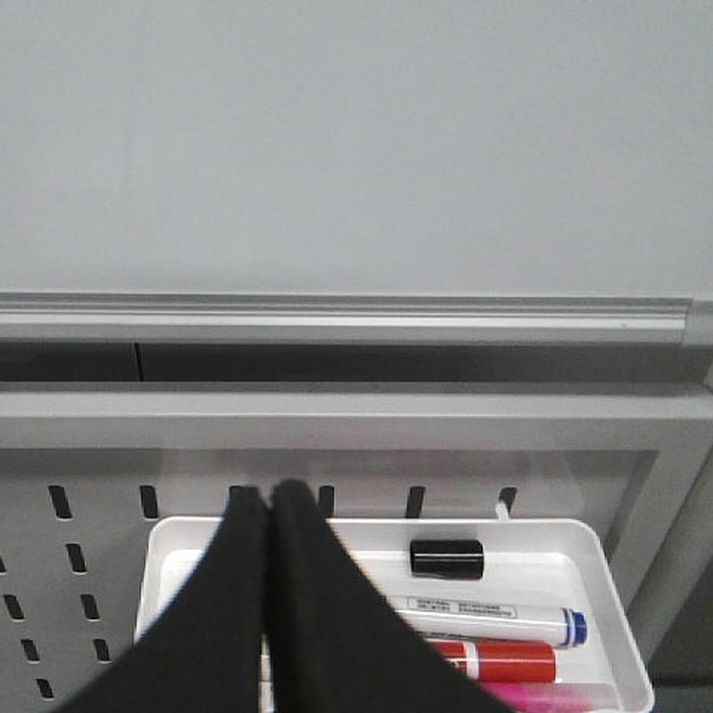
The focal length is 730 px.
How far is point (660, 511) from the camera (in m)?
0.314
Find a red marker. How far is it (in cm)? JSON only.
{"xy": [501, 657], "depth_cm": 28.6}
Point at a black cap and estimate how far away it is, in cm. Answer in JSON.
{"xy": [447, 559], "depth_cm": 32.2}
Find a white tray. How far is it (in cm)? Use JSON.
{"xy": [605, 557], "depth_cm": 31.1}
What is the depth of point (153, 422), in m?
0.287
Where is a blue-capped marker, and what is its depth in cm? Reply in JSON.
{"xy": [493, 612], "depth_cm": 30.4}
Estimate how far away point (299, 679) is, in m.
0.068
